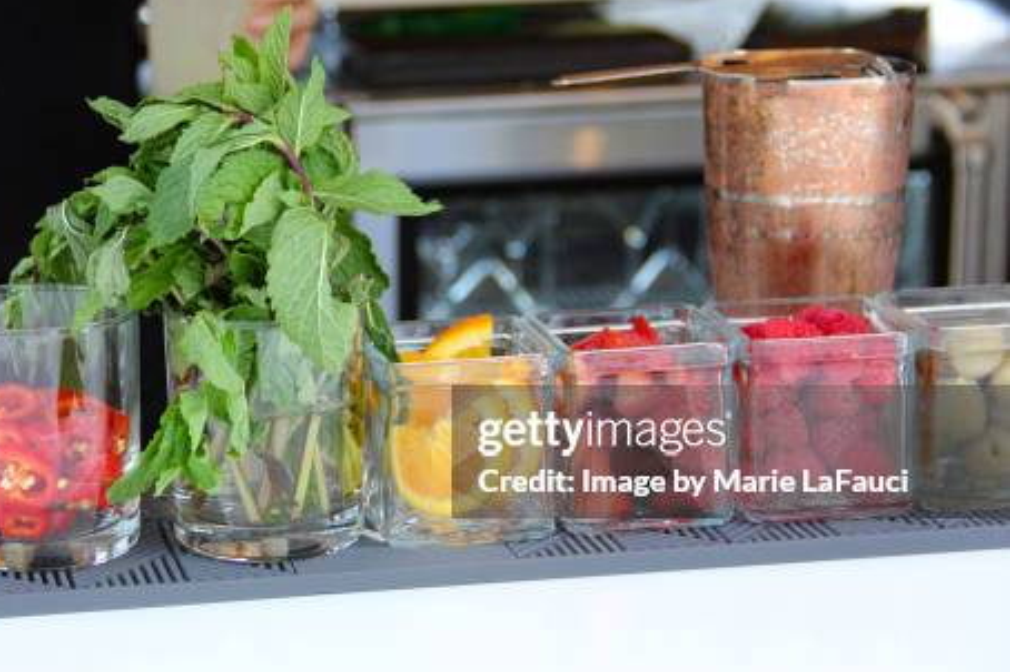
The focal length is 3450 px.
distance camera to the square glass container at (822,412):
1.41 m
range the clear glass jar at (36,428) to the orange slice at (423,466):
0.16 m
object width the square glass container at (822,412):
0.07 m
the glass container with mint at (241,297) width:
0.14 m
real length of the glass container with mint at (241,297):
0.21 m
